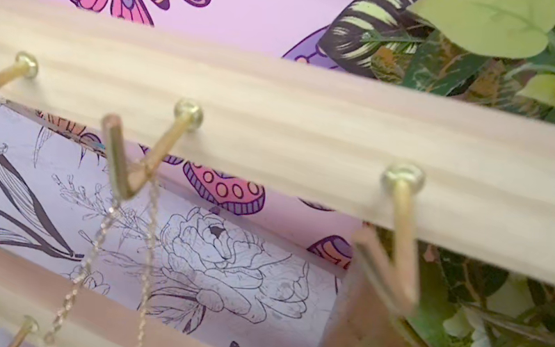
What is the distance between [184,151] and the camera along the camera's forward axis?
10.0 centimetres

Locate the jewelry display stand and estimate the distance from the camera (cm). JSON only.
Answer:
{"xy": [255, 139], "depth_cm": 9.6}

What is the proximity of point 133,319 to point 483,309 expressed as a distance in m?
0.143

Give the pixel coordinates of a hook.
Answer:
[130, 175]

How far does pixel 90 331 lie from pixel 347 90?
99mm

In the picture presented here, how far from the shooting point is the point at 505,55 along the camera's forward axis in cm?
19.3

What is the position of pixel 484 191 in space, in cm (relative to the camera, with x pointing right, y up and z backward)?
(3.1, -0.3, -9.3)

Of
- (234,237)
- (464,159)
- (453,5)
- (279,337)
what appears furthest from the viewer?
(234,237)

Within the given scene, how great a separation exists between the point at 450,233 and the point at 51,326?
0.113 metres

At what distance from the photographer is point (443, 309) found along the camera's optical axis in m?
0.237

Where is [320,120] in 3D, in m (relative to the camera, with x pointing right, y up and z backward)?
(0.006, 0.009, -0.092)

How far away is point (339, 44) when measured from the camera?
343mm

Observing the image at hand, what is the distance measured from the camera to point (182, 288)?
1.286ft

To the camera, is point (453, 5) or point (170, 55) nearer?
point (170, 55)

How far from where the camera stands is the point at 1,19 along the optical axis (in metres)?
0.094

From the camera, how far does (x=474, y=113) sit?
0.097m

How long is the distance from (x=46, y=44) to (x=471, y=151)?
83mm

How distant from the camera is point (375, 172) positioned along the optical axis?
0.310 ft

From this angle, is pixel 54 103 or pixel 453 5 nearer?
pixel 54 103
